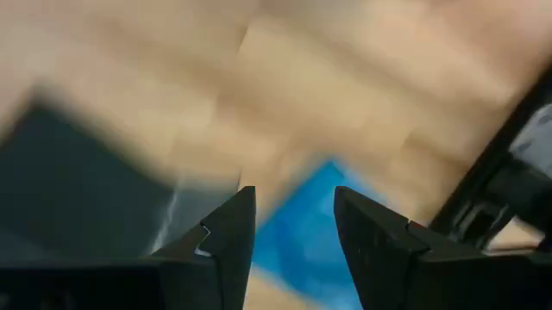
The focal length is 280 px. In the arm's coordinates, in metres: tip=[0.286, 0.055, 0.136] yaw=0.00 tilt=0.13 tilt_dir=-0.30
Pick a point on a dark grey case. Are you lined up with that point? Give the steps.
Dark grey case: at (78, 189)
Going straight down, the gripper lands at: (266, 110)
Offset right in the picture: about -0.169 m
Offset up in the picture: about -0.065 m
Picture right, in the arm's axes = (cos(yaw), sin(yaw)) = (cos(0.00), sin(0.00)) = (1.000, 0.000)
Picture up, in the arm's axes = (-sin(yaw), cos(yaw)) = (0.000, 1.000)
Move = offset right * picture right + offset up * picture up = -0.169 * (1.000, 0.000) + (-0.065) * (0.000, 1.000) = (-0.169, -0.065) m
New position = tip + move = (0.286, 0.055) + (-0.169, -0.065) = (0.117, -0.010) m
Length of the move = sqrt((-0.169)^2 + (-0.065)^2) = 0.181 m
Lined up (within 0.02 m)? 0.181 >= 0.02, so no
